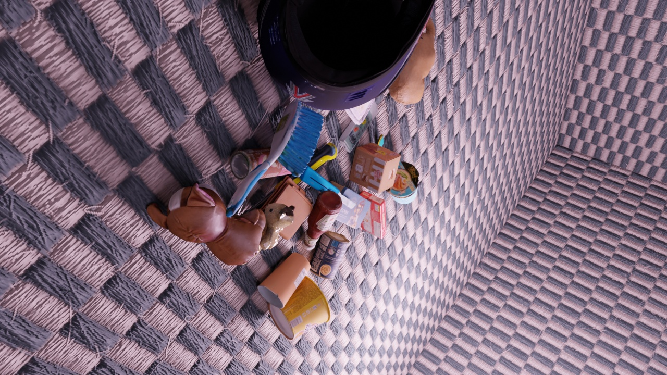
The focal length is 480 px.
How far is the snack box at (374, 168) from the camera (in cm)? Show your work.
Opposite edges: (353, 159), (396, 173)
Real span: about 11.8 cm
Span in the image = sqrt((396 - 353)^2 + (173 - 159)^2) = 45 px
Depth = focal length * real span / span in the image = 480 * 11.8 / 45 = 125.9 cm
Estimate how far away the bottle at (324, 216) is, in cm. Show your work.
Opposite edges: (335, 192), (306, 249)
Real span: about 14.9 cm
Span in the image = sqrt((335 - 306)^2 + (249 - 192)^2) = 64 px
Depth = focal length * real span / span in the image = 480 * 14.9 / 64 = 111.8 cm
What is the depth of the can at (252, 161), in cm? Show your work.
Opposite edges: (234, 175), (290, 172)
Real span: about 10.8 cm
Span in the image = sqrt((290 - 234)^2 + (175 - 172)^2) = 56 px
Depth = focal length * real span / span in the image = 480 * 10.8 / 56 = 92.6 cm
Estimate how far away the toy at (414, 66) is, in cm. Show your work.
Opposite edges: (434, 23), (392, 97)
Real span: about 21.3 cm
Span in the image = sqrt((434 - 392)^2 + (97 - 23)^2) = 85 px
Depth = focal length * real span / span in the image = 480 * 21.3 / 85 = 120.3 cm
